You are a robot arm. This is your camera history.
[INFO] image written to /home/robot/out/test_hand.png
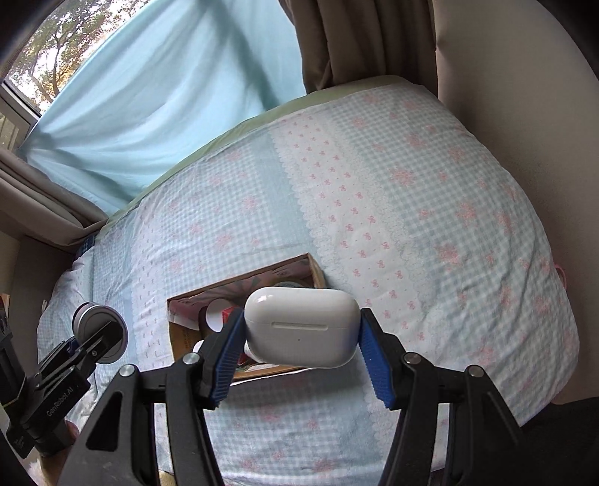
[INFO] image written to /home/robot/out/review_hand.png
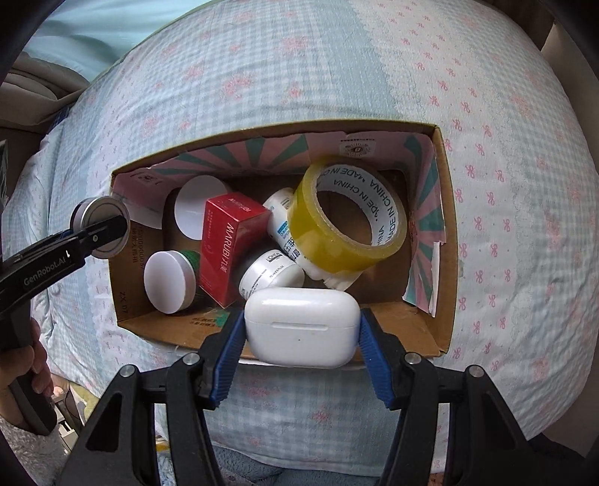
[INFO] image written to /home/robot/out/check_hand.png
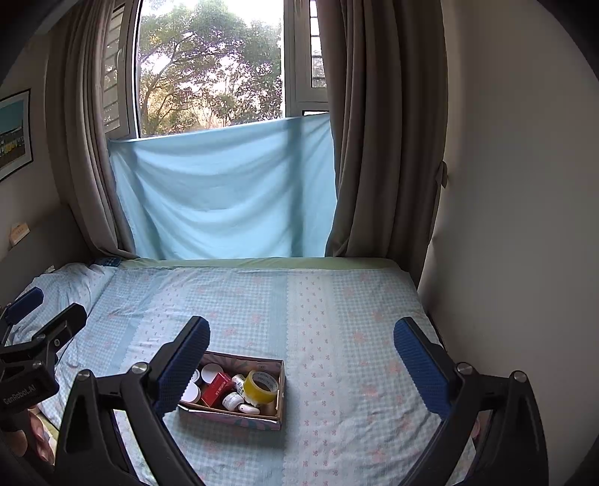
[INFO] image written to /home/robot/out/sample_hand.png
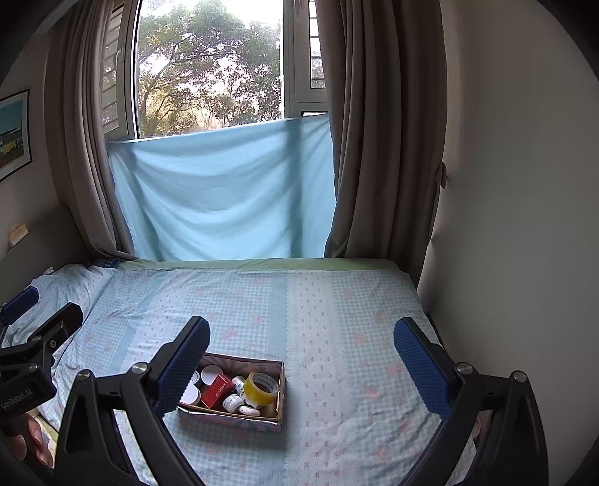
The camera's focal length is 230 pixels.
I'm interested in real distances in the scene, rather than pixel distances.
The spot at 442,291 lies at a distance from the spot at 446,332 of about 0.184 m.
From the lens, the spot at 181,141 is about 0.919 m away.
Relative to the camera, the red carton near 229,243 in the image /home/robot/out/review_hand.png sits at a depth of 0.176 m.
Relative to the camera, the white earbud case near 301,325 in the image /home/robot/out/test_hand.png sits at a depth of 0.098 m.
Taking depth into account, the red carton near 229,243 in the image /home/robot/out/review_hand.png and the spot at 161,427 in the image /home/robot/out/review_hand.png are 0.430 m apart.
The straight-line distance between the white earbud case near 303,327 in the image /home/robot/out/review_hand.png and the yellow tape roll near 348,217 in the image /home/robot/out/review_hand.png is 0.151 m.
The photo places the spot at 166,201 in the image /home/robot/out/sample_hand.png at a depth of 1.084 m.
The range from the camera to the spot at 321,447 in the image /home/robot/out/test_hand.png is 0.311 m.
